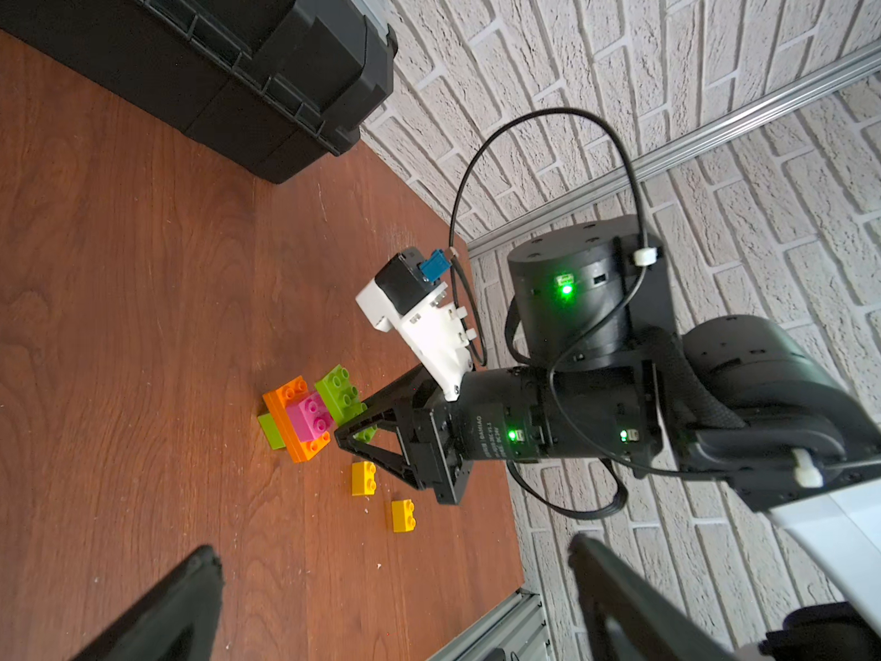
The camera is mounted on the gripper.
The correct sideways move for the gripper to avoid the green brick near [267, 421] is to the right.
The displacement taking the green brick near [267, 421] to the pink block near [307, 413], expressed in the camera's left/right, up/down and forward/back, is 4.1 centimeters to the right, 0.9 centimeters up and 1.8 centimeters back.
